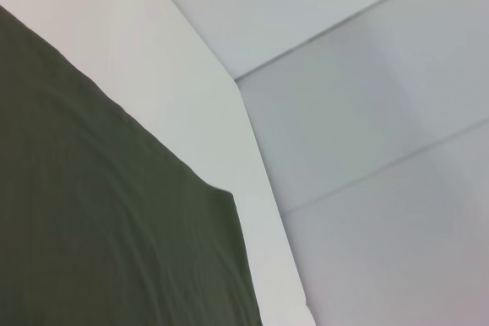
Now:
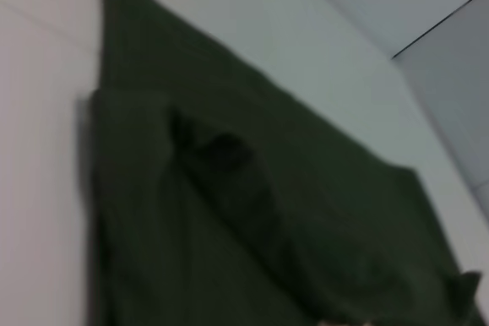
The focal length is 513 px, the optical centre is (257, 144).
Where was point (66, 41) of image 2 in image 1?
out of view
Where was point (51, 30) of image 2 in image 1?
out of view
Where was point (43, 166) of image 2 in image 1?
out of view
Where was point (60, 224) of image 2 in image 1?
out of view
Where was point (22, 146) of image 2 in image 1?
out of view
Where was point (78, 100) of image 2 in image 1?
out of view
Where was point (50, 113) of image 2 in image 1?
out of view
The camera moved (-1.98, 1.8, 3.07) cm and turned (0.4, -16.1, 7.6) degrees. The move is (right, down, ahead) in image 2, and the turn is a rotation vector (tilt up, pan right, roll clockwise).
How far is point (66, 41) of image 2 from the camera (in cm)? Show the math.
Match in image 1: out of view, so can't triangulate
Depth by eye ~ 34.4 cm
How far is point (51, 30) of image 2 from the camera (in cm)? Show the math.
Match in image 1: out of view, so can't triangulate
Depth by eye ~ 33.9 cm
